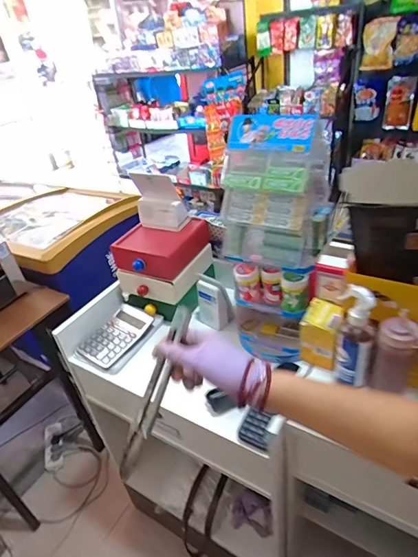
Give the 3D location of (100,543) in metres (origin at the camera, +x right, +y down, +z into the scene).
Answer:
(-0.364, 0.886, 1.294)

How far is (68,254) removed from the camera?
1394mm

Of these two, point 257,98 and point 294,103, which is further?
point 257,98

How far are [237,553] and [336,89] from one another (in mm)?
2210

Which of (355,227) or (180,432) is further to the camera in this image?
(180,432)

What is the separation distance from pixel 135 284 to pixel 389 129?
6.355 feet

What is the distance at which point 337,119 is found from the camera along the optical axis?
7.268ft

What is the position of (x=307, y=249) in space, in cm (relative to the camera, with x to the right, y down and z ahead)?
(19.0, -5.6, 74.3)

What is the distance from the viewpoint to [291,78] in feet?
8.010

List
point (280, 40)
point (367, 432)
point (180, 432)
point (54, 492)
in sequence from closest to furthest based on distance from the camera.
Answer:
point (367, 432) < point (180, 432) < point (54, 492) < point (280, 40)

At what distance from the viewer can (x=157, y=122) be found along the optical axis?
2718mm

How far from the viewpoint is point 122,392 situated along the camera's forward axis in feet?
3.028

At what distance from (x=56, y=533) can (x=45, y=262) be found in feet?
3.298

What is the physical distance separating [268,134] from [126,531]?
1345 mm

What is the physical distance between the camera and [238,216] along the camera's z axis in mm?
756

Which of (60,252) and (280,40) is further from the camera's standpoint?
(280,40)

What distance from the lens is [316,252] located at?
0.744 m

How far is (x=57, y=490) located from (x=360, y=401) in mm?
1499

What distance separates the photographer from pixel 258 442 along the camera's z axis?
729 mm

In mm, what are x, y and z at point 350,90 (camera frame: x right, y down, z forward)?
(787, -1042, 2145)

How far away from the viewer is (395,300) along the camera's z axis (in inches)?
24.71

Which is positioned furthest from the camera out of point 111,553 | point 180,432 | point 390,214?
point 111,553

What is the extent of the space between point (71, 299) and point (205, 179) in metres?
1.473
